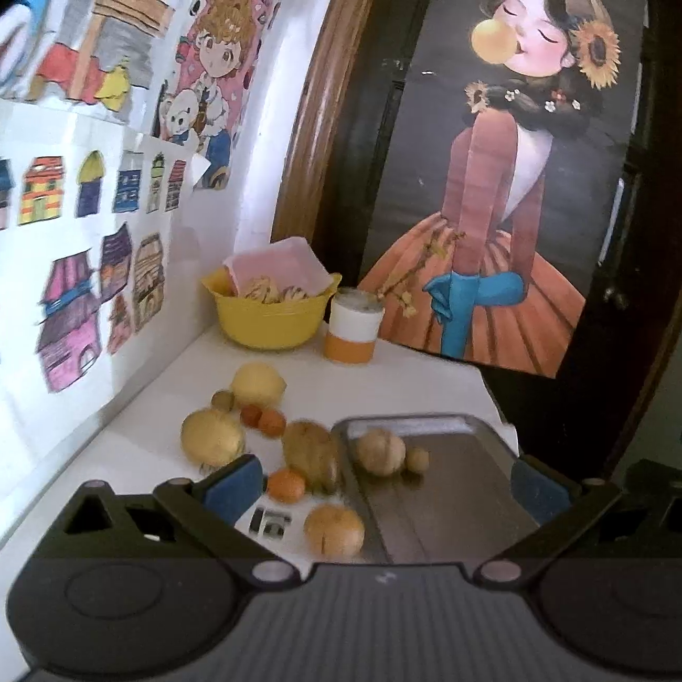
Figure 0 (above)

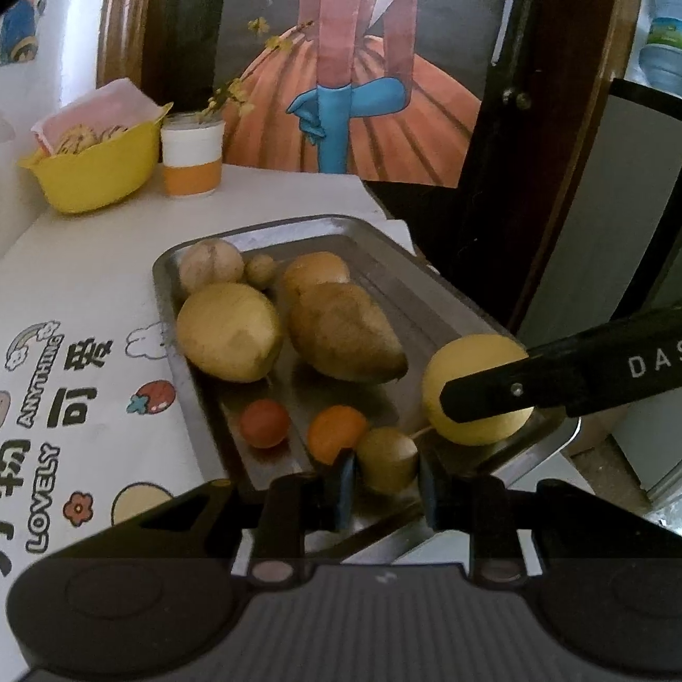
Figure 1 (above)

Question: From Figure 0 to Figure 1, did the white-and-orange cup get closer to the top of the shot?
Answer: yes

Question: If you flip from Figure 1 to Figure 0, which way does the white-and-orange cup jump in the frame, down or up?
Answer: down

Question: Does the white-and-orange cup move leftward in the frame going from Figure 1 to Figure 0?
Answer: no

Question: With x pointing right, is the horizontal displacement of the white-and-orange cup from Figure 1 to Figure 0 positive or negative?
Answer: positive

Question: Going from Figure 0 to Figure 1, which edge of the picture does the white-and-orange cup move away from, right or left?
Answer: right

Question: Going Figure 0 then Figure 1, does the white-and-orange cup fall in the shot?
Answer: no

